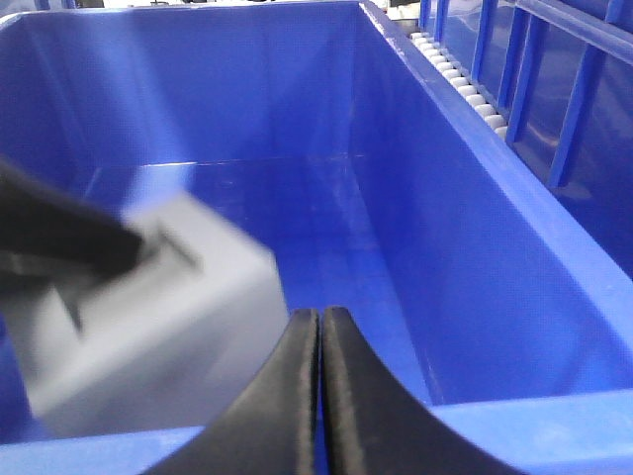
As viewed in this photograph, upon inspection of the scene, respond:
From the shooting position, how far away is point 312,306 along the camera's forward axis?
0.380 meters

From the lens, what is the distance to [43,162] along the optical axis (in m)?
0.481

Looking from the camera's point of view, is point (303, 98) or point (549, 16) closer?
point (549, 16)

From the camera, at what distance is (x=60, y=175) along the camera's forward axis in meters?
0.513

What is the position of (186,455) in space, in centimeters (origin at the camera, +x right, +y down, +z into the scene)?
(-1.6, 2.9, 6.2)

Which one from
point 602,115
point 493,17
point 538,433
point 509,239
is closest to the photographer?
point 538,433

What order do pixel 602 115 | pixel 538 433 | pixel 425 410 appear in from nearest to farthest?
pixel 425 410 < pixel 538 433 < pixel 602 115

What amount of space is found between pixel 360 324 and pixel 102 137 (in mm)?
366

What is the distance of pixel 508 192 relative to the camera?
0.203m

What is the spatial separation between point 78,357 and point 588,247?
6.95 inches

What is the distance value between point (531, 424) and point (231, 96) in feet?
1.557

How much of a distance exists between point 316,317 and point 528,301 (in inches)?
4.48

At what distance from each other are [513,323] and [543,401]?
82 millimetres

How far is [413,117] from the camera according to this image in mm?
323

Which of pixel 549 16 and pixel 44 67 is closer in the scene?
pixel 549 16

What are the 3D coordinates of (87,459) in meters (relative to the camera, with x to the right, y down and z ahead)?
(-0.051, 0.053, 0.110)

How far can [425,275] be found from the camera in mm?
314

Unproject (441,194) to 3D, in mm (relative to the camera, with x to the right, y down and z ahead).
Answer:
(71, -16, 278)

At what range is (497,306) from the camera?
0.216 meters

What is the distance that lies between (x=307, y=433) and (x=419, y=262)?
0.266 metres

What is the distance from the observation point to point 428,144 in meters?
0.295

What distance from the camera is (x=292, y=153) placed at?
1.894 feet

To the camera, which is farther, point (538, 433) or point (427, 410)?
point (538, 433)
